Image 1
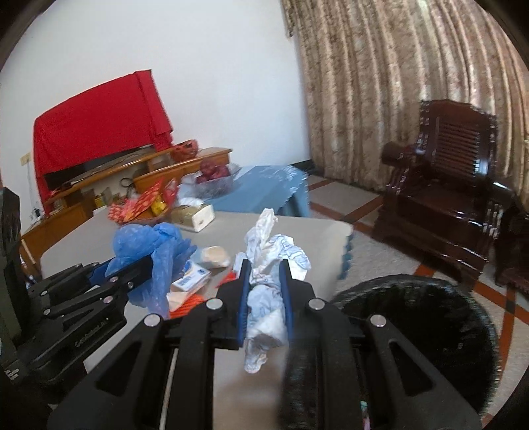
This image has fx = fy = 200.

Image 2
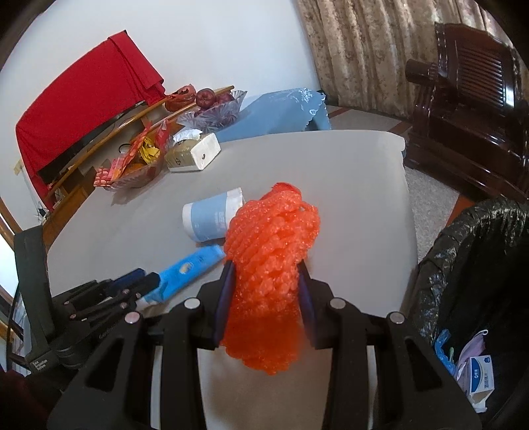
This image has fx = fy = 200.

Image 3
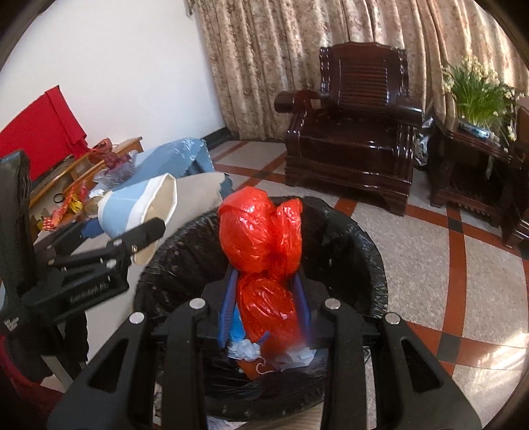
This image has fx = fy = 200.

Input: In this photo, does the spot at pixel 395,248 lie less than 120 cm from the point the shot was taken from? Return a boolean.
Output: true
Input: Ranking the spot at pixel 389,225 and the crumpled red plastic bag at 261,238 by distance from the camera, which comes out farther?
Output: spot at pixel 389,225
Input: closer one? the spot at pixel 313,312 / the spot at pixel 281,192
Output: spot at pixel 313,312
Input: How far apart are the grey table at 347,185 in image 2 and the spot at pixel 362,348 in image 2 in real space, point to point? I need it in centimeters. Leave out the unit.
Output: 22.9
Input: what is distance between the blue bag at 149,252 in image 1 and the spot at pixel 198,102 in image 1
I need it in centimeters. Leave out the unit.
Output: 194.7
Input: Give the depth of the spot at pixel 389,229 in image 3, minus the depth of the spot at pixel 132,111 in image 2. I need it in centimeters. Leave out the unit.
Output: -16.8
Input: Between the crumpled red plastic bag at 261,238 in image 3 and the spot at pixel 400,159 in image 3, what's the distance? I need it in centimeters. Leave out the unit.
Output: 99.7
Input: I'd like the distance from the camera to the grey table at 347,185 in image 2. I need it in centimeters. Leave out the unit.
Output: 25.0
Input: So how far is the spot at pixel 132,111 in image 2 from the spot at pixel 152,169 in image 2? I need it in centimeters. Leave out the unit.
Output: 106.9
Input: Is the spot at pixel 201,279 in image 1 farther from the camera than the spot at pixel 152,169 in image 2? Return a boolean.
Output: false
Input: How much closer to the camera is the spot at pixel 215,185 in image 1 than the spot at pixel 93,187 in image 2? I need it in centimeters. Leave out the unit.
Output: 36.8
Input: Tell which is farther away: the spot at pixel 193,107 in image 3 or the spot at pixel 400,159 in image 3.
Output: spot at pixel 193,107 in image 3
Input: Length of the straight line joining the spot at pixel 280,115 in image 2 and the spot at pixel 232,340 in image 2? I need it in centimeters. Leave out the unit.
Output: 61.2
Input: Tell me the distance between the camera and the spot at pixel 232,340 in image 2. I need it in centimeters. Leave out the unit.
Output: 9.6
